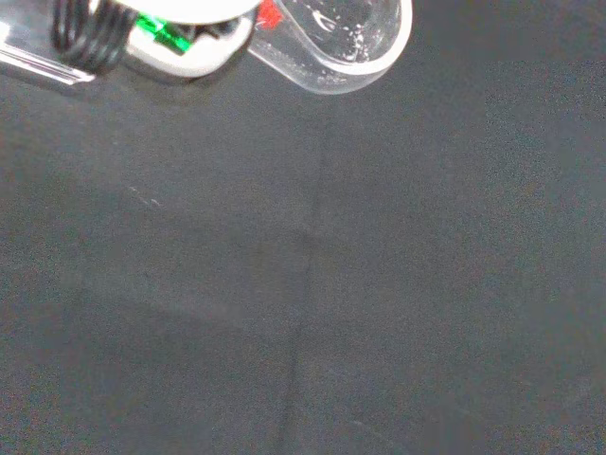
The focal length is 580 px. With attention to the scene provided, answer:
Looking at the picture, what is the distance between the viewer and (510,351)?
1.274ft

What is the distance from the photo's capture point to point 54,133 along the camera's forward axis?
0.326m

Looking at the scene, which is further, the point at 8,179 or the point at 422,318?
the point at 422,318

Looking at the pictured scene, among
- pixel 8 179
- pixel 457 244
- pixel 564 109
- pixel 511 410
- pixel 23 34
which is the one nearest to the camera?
pixel 8 179

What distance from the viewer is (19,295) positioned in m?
0.286

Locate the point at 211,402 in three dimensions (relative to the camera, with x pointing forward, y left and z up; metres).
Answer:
(0.301, 0.049, -0.090)

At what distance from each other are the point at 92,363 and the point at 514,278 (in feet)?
0.940

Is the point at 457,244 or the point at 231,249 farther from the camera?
the point at 457,244

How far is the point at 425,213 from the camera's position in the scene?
0.406 meters

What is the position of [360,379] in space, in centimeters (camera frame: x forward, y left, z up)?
(33.8, -3.2, -8.8)

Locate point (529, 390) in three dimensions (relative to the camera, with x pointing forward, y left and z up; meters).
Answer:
(0.383, -0.147, -0.106)

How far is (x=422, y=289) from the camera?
0.379 metres

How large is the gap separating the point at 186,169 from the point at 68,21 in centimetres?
9.9

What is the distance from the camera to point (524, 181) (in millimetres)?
460

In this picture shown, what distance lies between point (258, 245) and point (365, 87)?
0.537 feet

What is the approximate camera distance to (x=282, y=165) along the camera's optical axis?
37.5 cm

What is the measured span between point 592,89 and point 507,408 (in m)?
0.335

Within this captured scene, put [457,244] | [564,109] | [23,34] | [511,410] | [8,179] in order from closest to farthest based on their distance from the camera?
[8,179]
[23,34]
[511,410]
[457,244]
[564,109]

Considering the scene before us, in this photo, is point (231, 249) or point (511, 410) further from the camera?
point (511, 410)

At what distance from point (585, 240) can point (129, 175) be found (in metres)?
0.349

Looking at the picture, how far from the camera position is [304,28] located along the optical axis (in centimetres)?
40.5

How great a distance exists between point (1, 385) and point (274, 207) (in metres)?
0.174

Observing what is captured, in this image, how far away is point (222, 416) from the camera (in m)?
0.300
